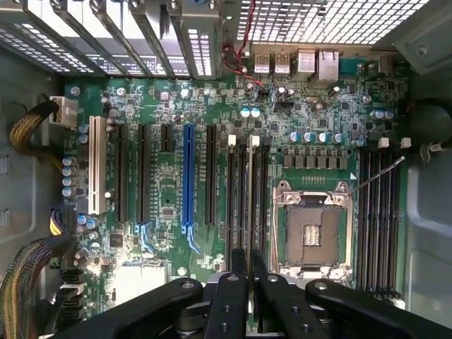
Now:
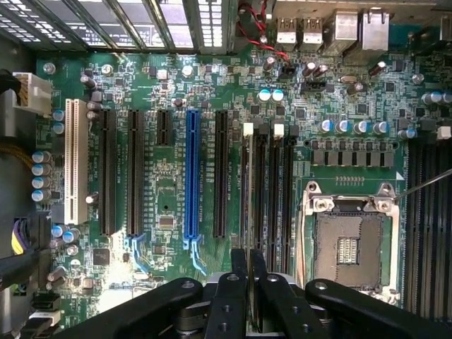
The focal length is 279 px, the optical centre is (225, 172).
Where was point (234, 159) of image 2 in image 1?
[222, 162]
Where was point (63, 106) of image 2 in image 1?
[87, 121]
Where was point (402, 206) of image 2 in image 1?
[355, 200]
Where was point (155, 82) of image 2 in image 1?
[159, 102]
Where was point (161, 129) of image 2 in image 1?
[164, 139]
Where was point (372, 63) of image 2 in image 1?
[331, 87]
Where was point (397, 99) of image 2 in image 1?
[351, 115]
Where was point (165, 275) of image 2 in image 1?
[167, 255]
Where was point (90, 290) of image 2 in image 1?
[107, 267]
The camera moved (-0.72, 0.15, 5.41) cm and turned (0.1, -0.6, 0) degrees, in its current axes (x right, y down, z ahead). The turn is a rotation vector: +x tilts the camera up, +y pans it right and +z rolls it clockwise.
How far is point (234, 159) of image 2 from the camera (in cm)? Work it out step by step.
Same point in image 1: (222, 162)
Lens distortion: small
With the camera's turn undone = (222, 162) rotated by (-0.1, 0.6, 0) degrees = (225, 162)
Parallax in x = 225 − 234 = -9 px, too small to triangulate
Depth ≈ 20.4 cm
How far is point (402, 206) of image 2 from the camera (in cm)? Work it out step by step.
Same point in image 1: (355, 200)
Lens distortion: small
With the camera's turn undone = (355, 200) rotated by (-0.1, 0.6, 0) degrees = (359, 201)
Parallax in x = 359 − 402 = -43 px
Pixels from centre = 359 − 225 = 134 px
Depth = (focal length × move right − pixels from centre × move ahead) / parallax = (279 × (-0.72) − 134 × 5.41) / (-43) = (-200.88 − 724.94) / (-43) = -925.82 / (-43) = 21.5 cm
